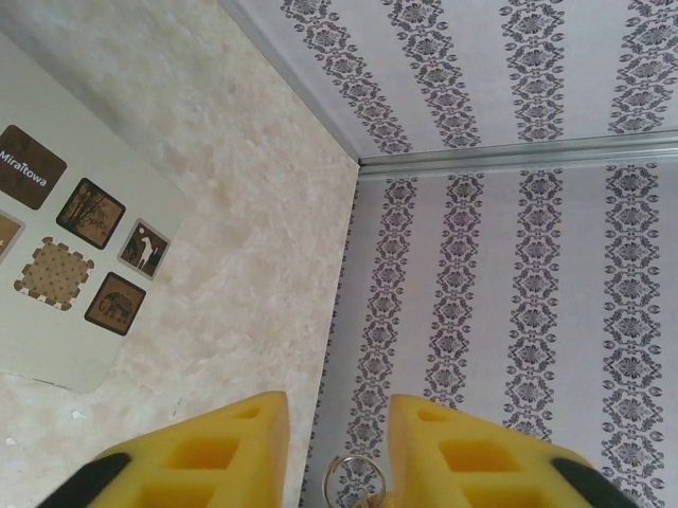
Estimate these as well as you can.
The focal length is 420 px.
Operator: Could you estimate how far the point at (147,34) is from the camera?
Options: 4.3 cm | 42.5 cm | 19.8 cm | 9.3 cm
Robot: 42.5 cm
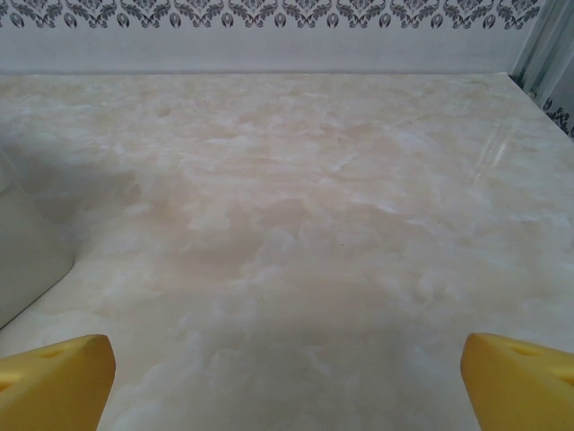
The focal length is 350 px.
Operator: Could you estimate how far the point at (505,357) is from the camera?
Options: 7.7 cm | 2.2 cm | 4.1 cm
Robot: 7.7 cm
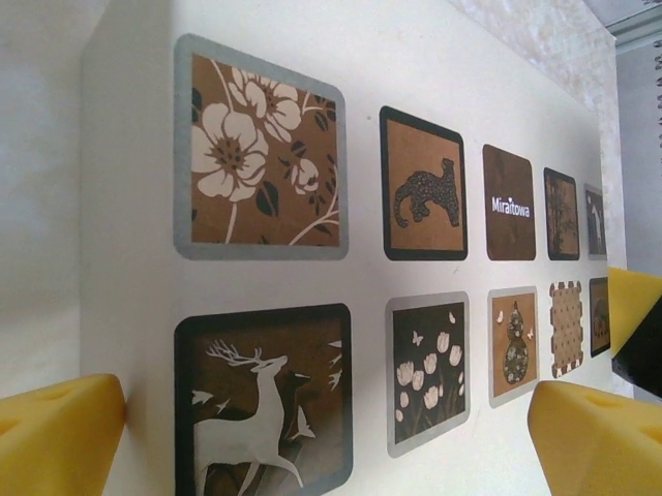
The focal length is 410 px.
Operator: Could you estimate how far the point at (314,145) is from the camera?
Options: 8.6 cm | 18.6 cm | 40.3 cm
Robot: 8.6 cm
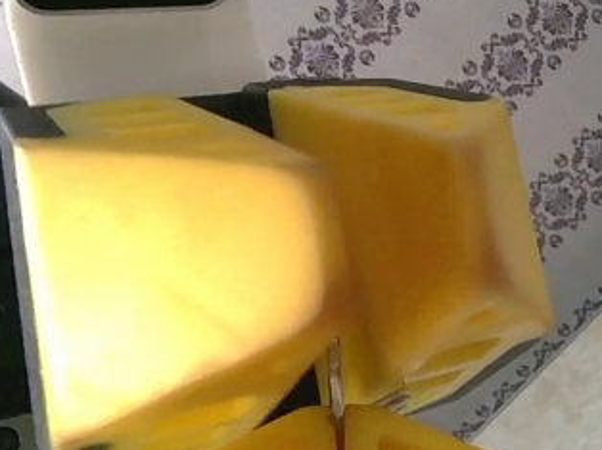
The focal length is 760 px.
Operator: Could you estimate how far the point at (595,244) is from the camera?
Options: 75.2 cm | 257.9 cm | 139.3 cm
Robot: 75.2 cm
